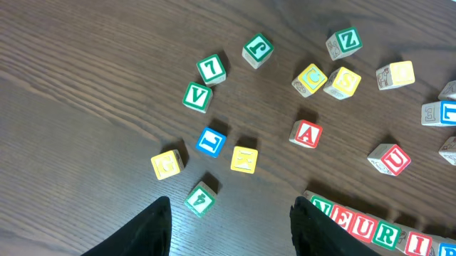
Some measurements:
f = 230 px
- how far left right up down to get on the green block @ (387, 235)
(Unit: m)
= right: 0.198, then down: 0.176
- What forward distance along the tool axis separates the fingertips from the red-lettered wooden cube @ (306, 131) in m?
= 0.193
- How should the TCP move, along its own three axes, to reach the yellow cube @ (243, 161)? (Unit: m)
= right: 0.018, then down: 0.094, then forward: 0.174
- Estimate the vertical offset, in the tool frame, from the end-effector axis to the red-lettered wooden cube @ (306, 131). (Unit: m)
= down: 0.062
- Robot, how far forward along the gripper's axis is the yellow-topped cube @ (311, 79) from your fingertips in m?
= 0.225
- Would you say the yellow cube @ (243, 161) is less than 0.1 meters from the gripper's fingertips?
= No
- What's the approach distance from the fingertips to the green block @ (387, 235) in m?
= 0.128
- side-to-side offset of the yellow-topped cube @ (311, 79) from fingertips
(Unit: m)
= right: 0.105
